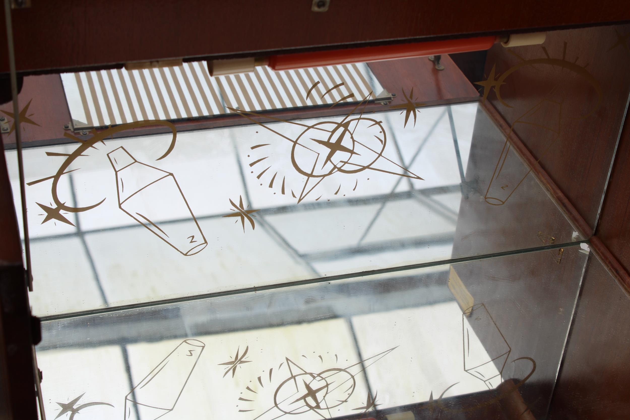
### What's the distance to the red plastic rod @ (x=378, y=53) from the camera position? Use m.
Approximately 1.132 meters.

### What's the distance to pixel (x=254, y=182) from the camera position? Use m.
Approximately 1.352 meters.

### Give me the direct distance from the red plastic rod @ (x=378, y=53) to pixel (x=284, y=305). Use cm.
Approximately 53.9 centimeters.

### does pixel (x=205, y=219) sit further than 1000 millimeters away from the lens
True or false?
True.

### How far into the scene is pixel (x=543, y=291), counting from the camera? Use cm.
Approximately 155.7 centimeters.

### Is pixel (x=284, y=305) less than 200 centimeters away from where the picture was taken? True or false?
True.

